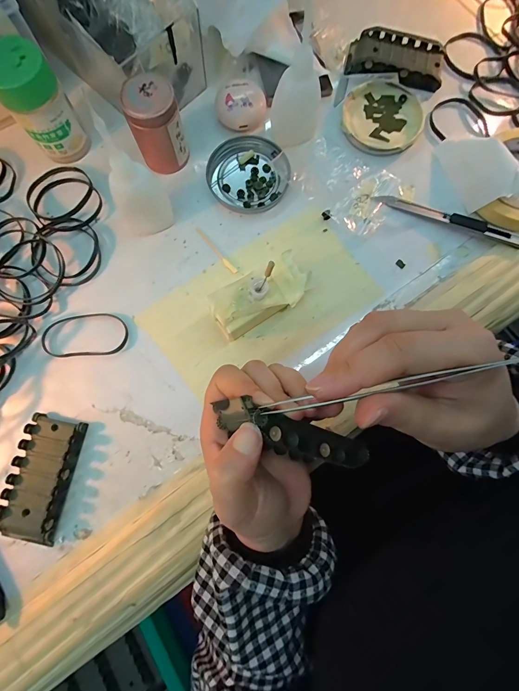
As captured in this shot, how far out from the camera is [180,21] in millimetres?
280

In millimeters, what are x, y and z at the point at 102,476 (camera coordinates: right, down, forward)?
(-132, 109, 270)

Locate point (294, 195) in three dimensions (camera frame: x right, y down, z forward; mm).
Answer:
(34, -144, 309)

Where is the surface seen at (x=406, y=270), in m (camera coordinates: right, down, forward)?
(0.139, -0.071, 0.304)

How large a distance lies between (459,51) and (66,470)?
22.13 inches

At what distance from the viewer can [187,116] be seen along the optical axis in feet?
1.144

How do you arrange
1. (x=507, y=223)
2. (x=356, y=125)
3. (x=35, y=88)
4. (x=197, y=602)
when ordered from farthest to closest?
(x=356, y=125)
(x=507, y=223)
(x=35, y=88)
(x=197, y=602)

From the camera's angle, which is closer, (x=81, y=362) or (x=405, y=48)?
(x=81, y=362)

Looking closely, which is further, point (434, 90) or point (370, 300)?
point (434, 90)

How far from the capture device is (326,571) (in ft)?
0.722

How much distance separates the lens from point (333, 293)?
30.1cm

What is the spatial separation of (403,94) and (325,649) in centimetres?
58.8

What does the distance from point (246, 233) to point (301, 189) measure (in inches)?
2.67

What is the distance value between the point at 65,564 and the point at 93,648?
0.216 feet

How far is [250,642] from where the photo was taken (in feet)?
0.710

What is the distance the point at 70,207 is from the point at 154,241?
0.286 ft

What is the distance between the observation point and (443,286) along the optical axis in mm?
299

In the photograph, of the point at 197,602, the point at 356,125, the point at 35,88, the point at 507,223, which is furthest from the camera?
the point at 356,125

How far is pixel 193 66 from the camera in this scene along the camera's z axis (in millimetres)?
311

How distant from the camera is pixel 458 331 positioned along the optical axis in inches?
6.10

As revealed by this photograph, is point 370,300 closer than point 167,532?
No

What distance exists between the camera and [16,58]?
0.249 meters

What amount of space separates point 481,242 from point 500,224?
0.024 meters
